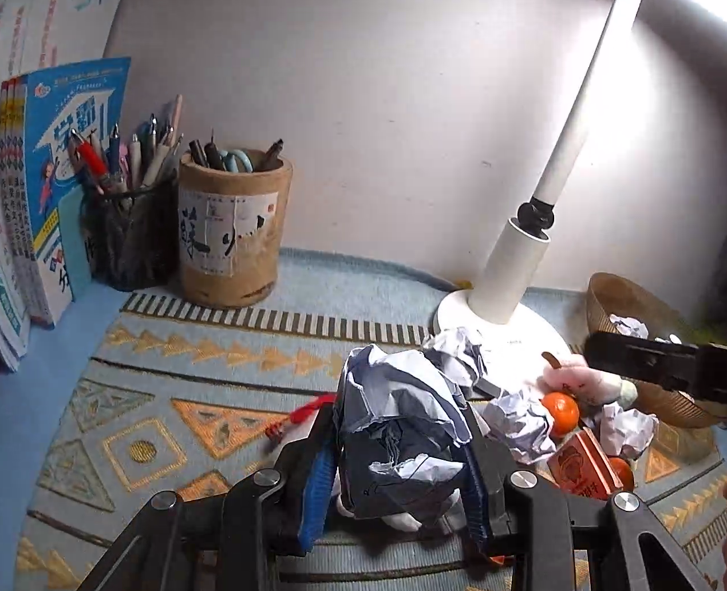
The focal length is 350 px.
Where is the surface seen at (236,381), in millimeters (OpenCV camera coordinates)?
(-93, 60, 237)

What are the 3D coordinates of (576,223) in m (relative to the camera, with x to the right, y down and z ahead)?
(0.261, -0.094, 0.374)

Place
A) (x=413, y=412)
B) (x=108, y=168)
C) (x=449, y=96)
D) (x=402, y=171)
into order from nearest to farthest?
1. (x=413, y=412)
2. (x=108, y=168)
3. (x=449, y=96)
4. (x=402, y=171)

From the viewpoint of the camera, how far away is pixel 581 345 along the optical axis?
0.379m

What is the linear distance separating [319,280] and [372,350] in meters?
0.255

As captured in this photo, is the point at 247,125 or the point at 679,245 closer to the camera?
the point at 247,125

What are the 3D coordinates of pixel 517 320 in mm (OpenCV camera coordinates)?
(168, 26, 359)

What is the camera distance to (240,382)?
0.779ft

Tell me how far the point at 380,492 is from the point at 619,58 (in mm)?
459

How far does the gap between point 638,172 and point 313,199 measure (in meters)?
0.405

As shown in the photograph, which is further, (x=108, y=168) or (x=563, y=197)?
(x=563, y=197)

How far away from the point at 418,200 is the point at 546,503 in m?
0.328

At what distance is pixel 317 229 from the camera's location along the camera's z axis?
36.3 centimetres

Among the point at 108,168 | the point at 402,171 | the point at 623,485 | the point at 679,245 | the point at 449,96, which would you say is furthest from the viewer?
the point at 679,245

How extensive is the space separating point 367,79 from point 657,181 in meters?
0.399

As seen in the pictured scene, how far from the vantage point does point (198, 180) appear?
0.751ft

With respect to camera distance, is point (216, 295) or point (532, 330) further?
point (532, 330)

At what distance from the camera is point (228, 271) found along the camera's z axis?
273mm

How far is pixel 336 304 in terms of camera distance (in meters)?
0.336

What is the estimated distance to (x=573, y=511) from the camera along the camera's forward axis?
57 mm

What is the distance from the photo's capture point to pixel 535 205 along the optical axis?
0.283m

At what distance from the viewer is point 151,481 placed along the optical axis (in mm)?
158

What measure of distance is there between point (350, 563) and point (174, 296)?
26.1cm
